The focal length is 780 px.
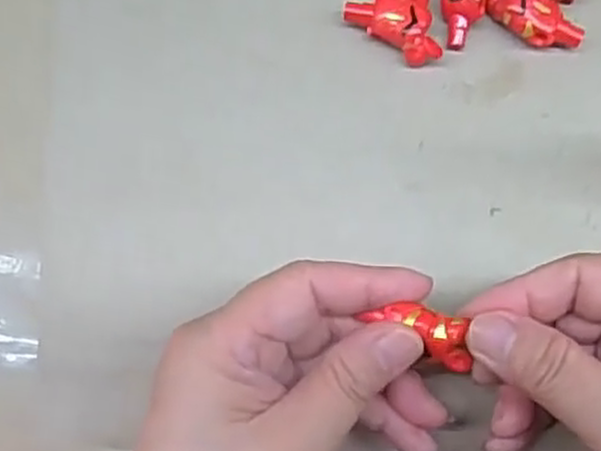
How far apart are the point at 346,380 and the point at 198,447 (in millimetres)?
46

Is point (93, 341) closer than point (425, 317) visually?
No

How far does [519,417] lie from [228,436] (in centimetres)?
9.1

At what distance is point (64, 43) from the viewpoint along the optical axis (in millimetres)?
304

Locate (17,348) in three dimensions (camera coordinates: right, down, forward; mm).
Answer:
(-99, 45, 283)

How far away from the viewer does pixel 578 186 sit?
0.937 feet

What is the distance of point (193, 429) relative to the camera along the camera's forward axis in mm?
218

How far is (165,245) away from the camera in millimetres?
286

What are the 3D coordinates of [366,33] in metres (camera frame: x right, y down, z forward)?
(0.026, -0.071, 0.302)

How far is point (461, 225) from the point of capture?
0.923ft

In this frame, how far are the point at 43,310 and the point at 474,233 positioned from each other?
15.7 centimetres

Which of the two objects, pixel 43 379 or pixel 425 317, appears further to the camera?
pixel 43 379

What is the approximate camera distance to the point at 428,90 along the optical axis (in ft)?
0.972

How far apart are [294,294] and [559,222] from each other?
0.112 meters

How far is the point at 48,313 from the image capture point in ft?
0.939

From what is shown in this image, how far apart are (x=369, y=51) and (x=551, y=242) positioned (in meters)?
0.098

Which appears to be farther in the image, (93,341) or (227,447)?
(93,341)

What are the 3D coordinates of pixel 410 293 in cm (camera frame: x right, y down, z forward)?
(3.5, 2.2, 23.9)

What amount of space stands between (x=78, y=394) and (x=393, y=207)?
13.1cm

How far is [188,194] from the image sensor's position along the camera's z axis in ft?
0.948

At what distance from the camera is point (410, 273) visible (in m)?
0.240
